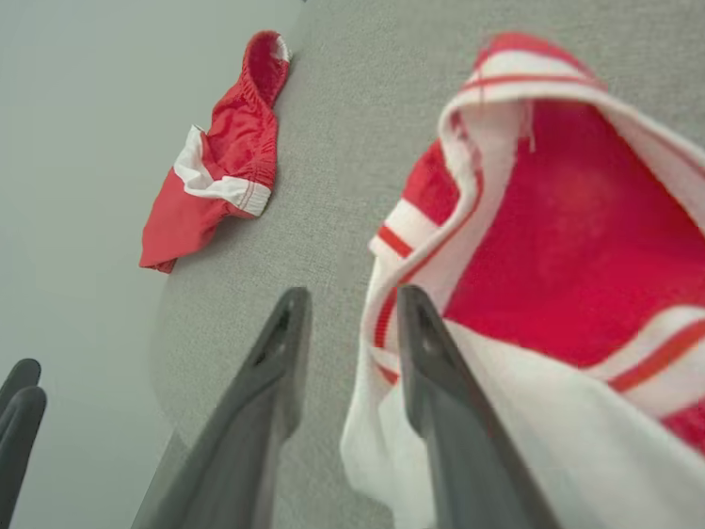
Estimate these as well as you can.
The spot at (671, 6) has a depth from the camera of 187 mm.
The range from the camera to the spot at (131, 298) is 767 mm.
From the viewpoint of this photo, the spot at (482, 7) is 270 mm away.
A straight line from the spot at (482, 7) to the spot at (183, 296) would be 313 mm long.
